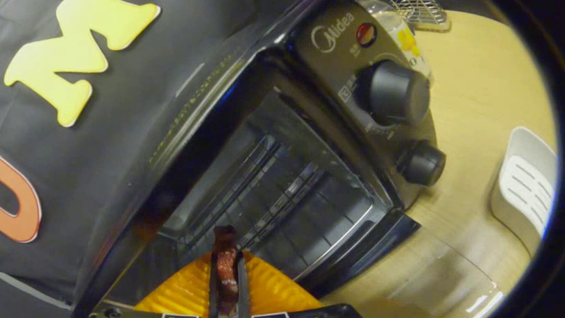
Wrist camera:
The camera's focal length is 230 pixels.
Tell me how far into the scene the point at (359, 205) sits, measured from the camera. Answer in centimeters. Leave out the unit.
18.2

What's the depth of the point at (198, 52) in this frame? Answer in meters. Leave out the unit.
0.392

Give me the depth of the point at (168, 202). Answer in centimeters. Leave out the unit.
7.5

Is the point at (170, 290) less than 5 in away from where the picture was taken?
Yes

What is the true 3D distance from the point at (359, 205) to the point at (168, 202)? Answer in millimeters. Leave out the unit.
156

